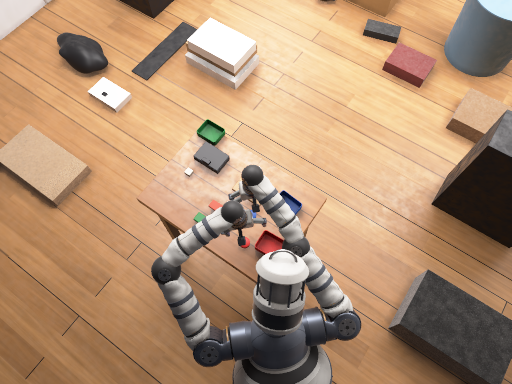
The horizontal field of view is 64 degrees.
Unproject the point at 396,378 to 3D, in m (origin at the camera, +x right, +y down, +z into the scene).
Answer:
(0.732, 0.972, 2.128)

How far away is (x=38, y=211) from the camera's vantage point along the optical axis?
254.2 centimetres

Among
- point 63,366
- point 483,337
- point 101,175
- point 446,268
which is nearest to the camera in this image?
point 483,337

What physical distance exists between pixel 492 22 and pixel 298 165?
1.501 meters

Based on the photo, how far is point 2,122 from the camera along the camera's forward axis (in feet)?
9.268

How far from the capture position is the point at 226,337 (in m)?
1.284

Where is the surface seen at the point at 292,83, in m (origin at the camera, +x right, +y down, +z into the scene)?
(0.264, -0.783, 2.948)

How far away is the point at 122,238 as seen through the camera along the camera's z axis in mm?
2463

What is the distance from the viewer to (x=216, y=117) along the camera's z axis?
2829 millimetres

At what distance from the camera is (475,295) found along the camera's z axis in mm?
2304

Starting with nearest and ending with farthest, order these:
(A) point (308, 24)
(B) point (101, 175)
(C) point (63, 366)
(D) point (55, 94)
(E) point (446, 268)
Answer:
(C) point (63, 366) < (E) point (446, 268) < (B) point (101, 175) < (D) point (55, 94) < (A) point (308, 24)

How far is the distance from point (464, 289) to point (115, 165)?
2255 millimetres

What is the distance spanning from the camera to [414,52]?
115.95 inches

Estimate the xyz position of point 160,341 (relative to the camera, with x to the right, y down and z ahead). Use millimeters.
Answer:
(-518, 811, 2214)

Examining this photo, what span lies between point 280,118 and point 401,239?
3.685ft

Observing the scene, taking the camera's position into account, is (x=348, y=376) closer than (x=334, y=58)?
Yes

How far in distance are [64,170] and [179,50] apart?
4.065 ft

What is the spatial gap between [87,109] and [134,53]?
57.8 cm

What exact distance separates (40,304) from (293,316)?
179.8cm

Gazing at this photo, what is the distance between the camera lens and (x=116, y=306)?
2.294 metres

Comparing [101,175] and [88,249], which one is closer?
[88,249]

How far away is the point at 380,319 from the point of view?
7.393 feet

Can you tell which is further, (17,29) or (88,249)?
(17,29)
